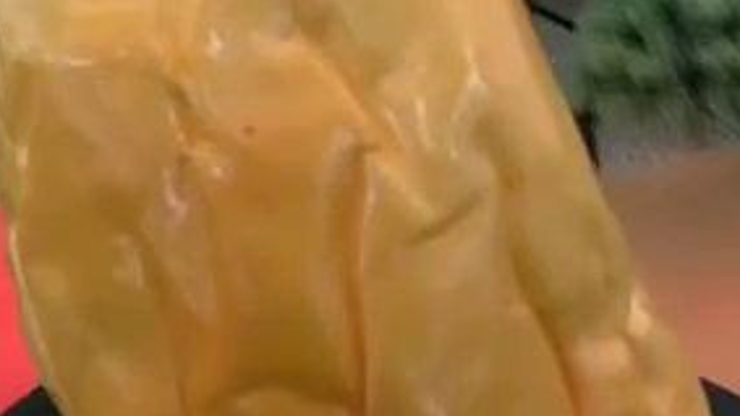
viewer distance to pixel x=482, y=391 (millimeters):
64
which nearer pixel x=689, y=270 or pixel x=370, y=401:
pixel x=370, y=401
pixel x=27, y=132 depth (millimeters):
66
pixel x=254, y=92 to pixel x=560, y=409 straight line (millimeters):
33
